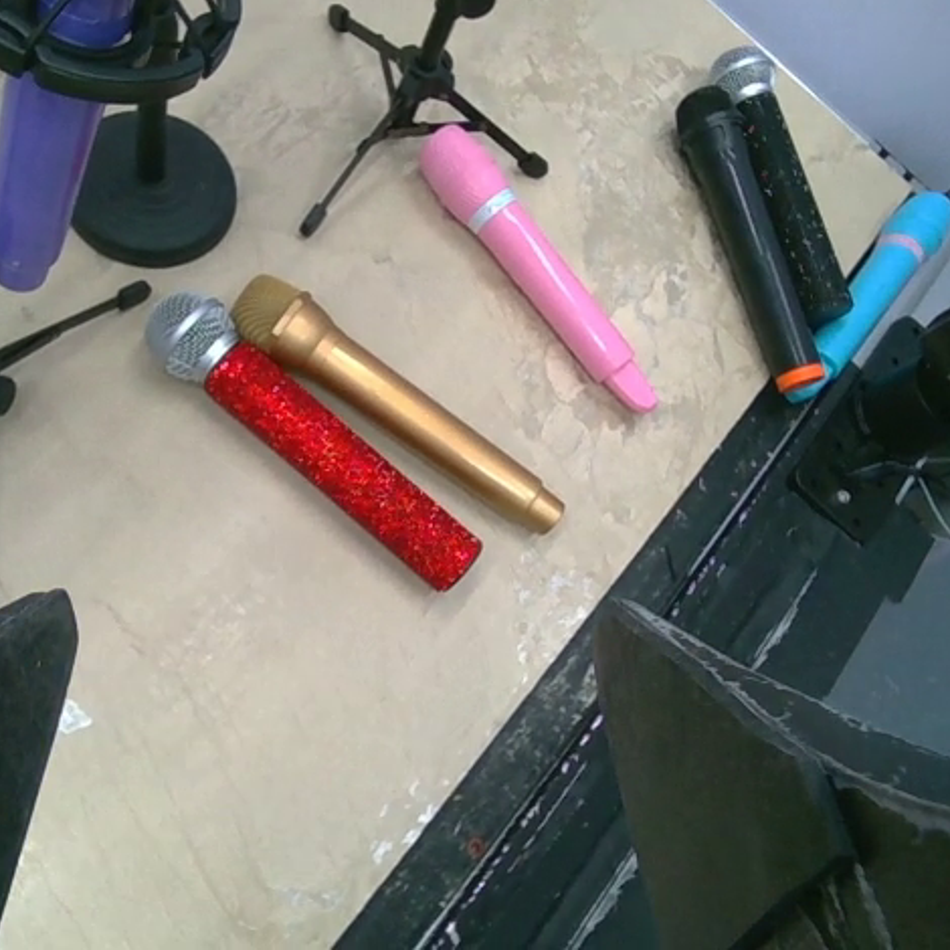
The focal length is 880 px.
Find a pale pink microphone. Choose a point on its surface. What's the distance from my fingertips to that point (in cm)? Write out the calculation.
Where the fingertips would meet: pixel (331, 613), depth ~ 14.8 cm
Pale pink microphone: pixel (461, 172), depth ~ 58.4 cm
Ahead = object depth - fingertip depth = 58.4 - 14.8 = 43.6 cm
Right of the fingertips ~ 6.5 cm
Down from the fingertips ~ -22.3 cm
Total distance = sqrt(ahead**2 + right**2 + down**2) = sqrt(43.6**2 + 6.5**2 + (-22.3)**2) = 49.4 cm
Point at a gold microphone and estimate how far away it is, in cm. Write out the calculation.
Position in the image: (283, 322)
Opposite edges: (243, 293), (561, 513)
Size in pixels = sqrt((561 - 243)**2 + (513 - 293)**2) = 387 px
True size ~ 23.1 cm
Depth = focal length * true size / size in pixels = 880 * 23.1 / 387 = 52.5 cm
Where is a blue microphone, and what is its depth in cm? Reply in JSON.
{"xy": [920, 223], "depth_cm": 70.0}
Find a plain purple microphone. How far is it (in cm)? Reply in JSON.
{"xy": [45, 136], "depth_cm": 30.4}
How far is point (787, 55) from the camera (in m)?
0.802
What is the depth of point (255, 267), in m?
0.564
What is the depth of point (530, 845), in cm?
49.0
